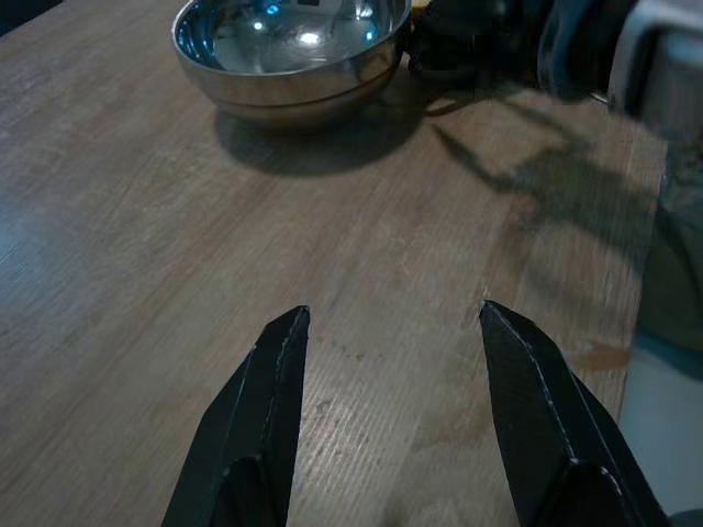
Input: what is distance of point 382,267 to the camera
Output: Approx. 26.3 cm
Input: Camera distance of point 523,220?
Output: Approx. 27.7 cm
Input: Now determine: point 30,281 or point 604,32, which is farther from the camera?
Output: Point 30,281
